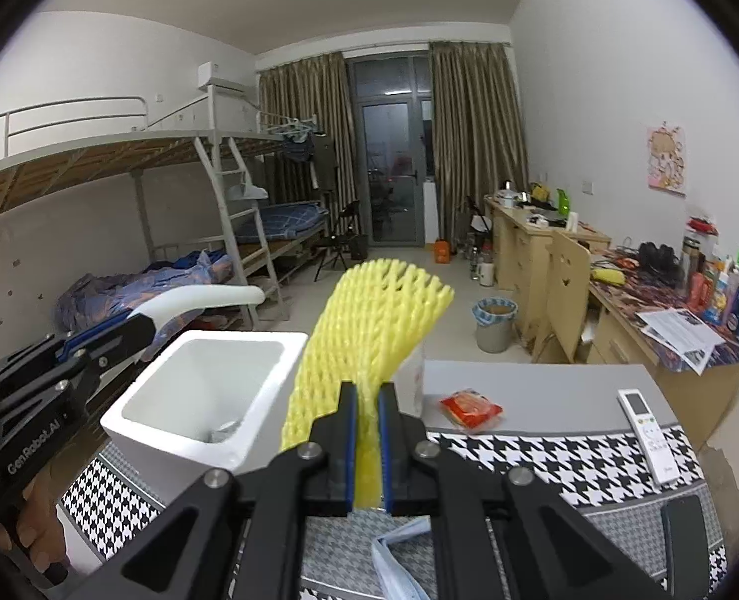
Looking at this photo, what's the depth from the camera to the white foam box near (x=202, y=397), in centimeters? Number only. 33.6
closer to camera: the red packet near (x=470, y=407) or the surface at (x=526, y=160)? red packet near (x=470, y=407)
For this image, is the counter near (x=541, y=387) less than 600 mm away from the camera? yes
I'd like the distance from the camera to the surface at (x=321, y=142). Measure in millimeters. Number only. 3235
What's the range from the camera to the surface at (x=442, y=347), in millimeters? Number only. 1874
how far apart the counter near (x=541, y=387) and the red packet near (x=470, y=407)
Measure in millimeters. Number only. 150
